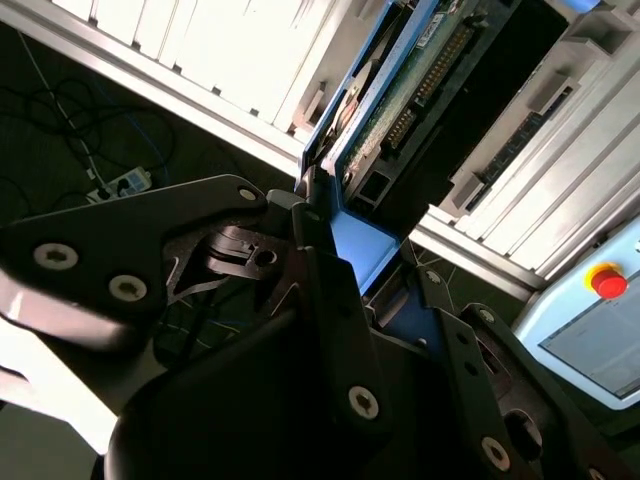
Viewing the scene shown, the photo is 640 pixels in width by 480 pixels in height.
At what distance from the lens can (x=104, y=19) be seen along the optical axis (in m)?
0.34

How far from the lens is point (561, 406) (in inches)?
3.68

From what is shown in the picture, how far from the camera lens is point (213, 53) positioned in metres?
0.36

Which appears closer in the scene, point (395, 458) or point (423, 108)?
point (395, 458)

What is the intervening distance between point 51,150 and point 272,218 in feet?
4.75

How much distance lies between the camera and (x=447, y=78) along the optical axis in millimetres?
112

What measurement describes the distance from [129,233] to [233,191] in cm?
3.5

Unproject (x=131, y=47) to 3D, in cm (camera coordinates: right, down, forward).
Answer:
(-17.0, -17.3, 35.7)

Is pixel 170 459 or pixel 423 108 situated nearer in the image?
pixel 170 459

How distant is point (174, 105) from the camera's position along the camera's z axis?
37.8 cm

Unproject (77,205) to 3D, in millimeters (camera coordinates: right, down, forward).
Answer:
(-826, -111, 1343)

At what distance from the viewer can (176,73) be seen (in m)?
0.37

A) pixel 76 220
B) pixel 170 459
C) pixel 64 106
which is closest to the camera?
pixel 170 459

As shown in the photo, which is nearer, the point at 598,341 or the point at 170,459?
the point at 170,459

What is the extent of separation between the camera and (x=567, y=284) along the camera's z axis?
1.393 ft

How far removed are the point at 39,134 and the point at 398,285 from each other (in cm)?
147.1

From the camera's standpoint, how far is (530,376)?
3.99 inches

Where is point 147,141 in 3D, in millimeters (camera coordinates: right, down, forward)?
(-542, -305, 1245)

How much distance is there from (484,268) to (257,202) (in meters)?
0.41

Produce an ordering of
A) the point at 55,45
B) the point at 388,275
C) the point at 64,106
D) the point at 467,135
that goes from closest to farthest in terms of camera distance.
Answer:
the point at 467,135
the point at 388,275
the point at 55,45
the point at 64,106

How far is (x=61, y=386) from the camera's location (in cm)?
6.6

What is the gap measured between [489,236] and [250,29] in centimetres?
32.3

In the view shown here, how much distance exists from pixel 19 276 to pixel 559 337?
1.748 feet
